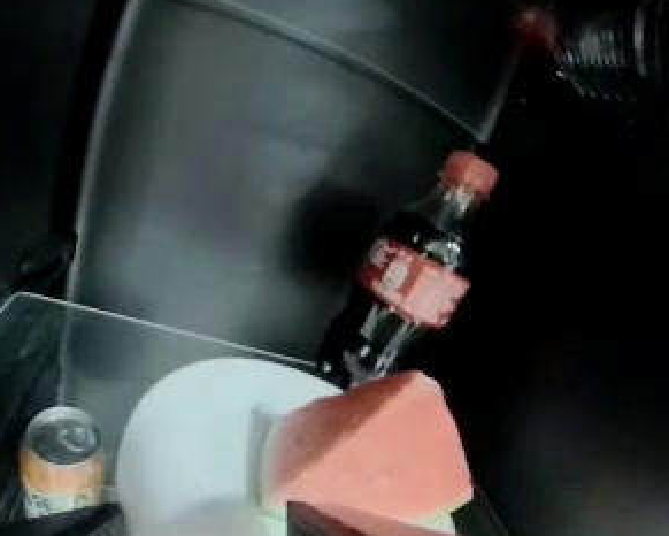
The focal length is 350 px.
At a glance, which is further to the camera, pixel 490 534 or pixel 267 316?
pixel 267 316

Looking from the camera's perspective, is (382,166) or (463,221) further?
(382,166)

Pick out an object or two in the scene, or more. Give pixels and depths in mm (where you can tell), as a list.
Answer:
- can (60, 454): 156 mm
- white plate (191, 511)
- red watermelon wedge (375, 442): 113 mm
- cola bottle (410, 277): 197 mm

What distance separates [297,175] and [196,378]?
0.575 feet

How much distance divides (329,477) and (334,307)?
0.201 meters

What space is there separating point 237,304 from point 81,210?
0.487ft

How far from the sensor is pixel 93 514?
0.058 m

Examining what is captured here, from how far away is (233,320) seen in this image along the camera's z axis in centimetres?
29.0

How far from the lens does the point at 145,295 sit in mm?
257

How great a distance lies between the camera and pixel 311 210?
0.898ft

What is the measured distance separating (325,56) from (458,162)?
0.375 feet

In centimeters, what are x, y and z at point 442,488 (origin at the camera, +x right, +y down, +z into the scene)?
(4.7, 8.3, 12.4)

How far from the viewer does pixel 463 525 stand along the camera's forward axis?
0.193 m

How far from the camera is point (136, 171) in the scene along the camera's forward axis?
22.1 centimetres

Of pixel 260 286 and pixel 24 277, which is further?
pixel 260 286

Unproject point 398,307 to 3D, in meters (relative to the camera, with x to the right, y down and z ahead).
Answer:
(0.036, 0.021, 0.201)

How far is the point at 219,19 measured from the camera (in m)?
0.203

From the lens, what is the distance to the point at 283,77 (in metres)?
0.231
